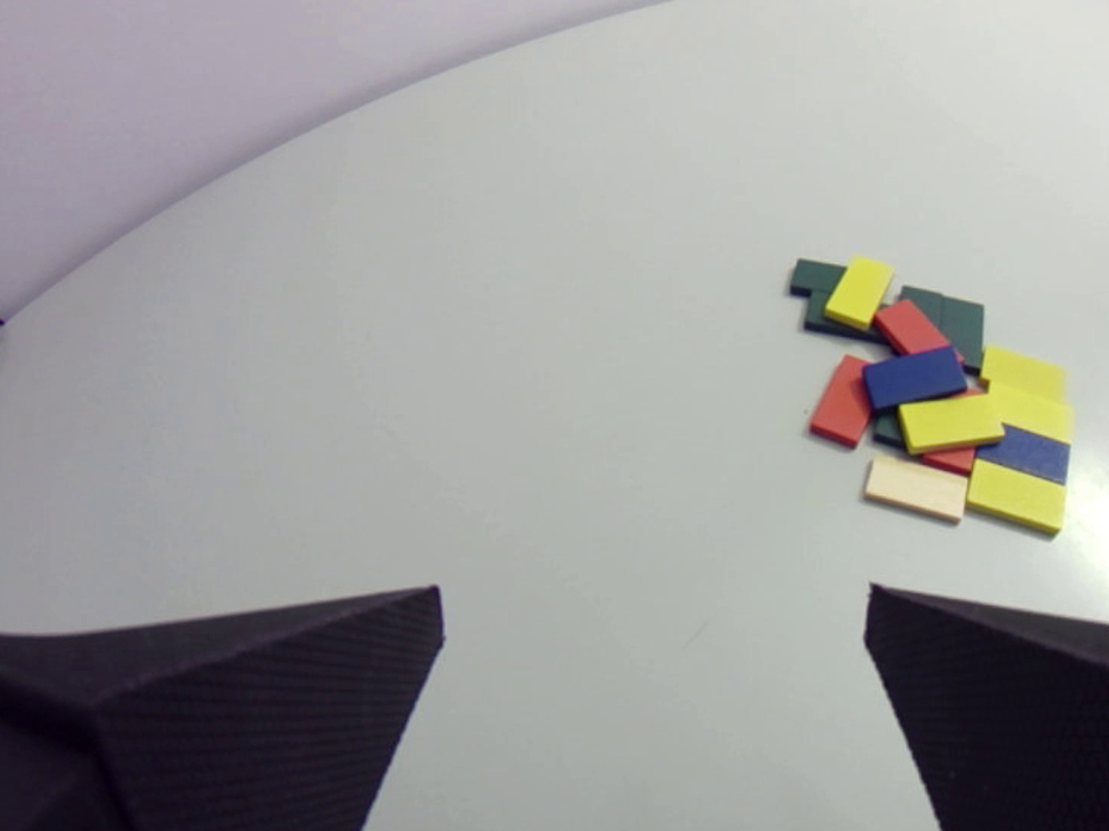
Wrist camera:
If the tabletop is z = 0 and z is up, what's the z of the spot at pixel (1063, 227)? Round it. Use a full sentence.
Measured up from the tabletop, the spot at pixel (1063, 227) is at 0 cm.
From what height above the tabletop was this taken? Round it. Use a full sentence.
The camera is 24 cm above the tabletop.
